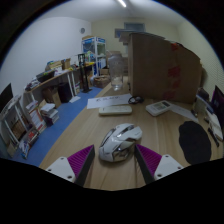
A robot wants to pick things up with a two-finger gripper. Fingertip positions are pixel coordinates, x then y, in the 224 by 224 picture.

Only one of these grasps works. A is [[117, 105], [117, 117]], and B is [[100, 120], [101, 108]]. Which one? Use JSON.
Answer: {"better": "A", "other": "off_balance"}

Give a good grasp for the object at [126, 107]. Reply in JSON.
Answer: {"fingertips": [[113, 105], [115, 118]]}

